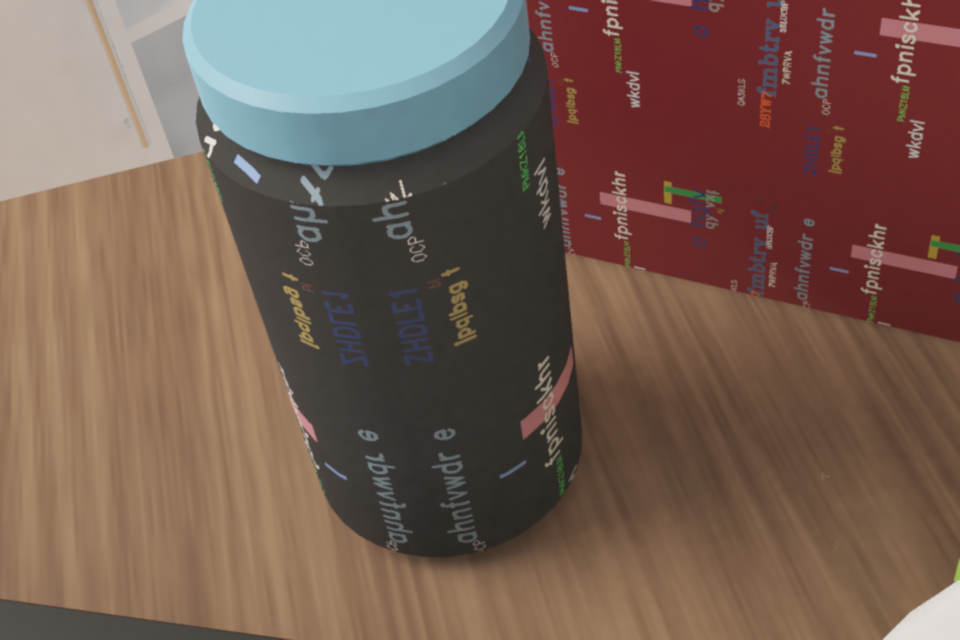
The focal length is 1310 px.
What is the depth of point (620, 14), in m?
0.307
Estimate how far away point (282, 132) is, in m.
0.218
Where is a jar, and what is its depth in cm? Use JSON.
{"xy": [401, 252], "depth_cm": 23.3}
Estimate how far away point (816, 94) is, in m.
0.300
